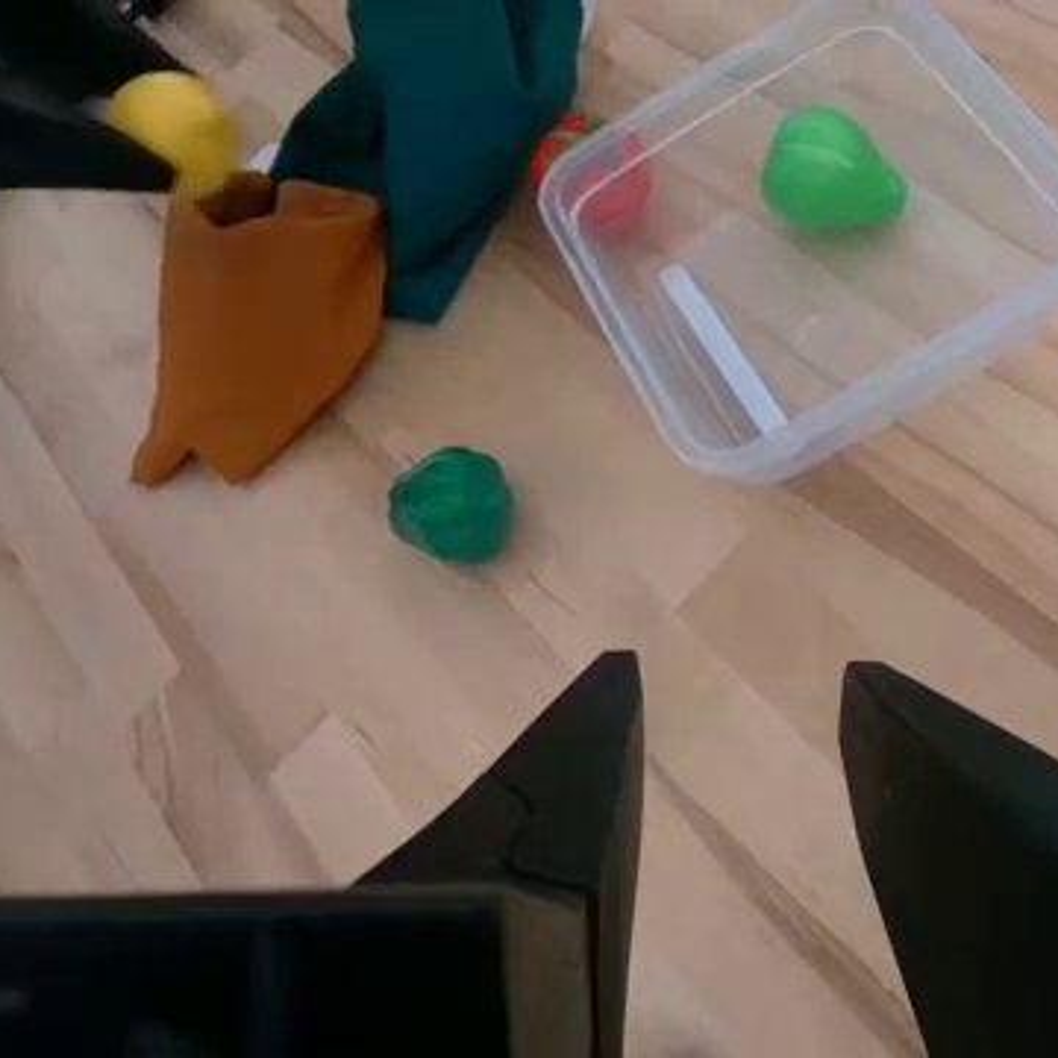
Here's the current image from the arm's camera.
Q1. Direction check: does moving the light green toy fruit near [833, 177] to the yellow lemon near [166, 113] mean going left or right in the image?
A1. left

Q2. Is the yellow lemon near [166, 113] narrower than a width of 7 centimetres?
A2. yep

Q3. Can you tell me if the light green toy fruit near [833, 177] is too wide for a gripper that opens to 3 centimetres?
A3. yep

